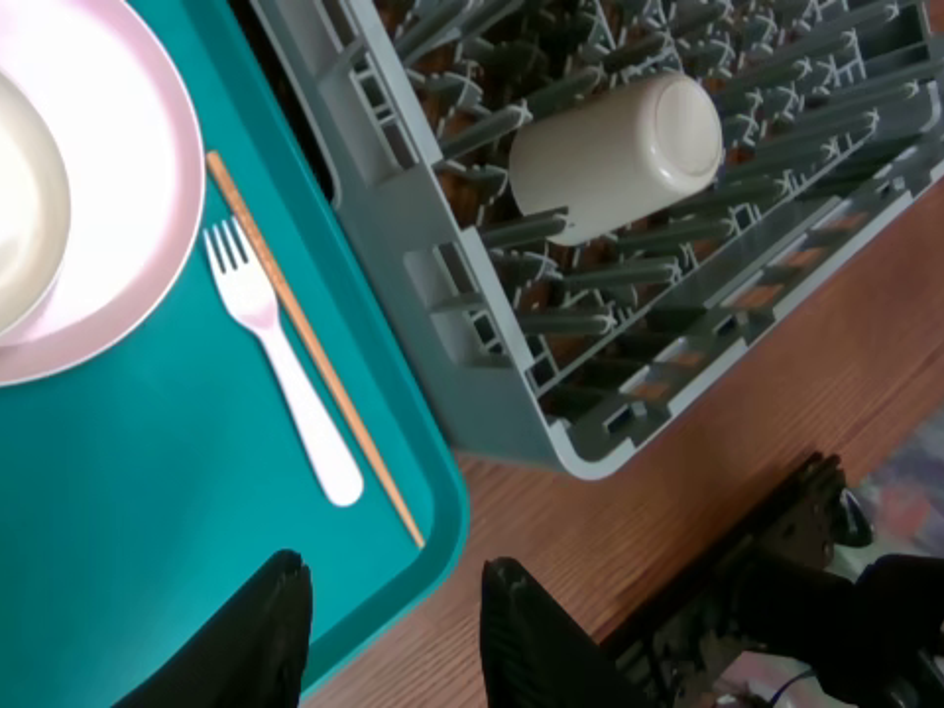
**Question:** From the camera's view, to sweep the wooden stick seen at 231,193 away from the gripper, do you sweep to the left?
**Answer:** yes

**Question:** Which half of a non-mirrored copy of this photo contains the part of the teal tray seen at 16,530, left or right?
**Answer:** left

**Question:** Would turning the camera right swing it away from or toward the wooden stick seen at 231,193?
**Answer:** away from

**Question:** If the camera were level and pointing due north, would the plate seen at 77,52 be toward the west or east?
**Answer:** west

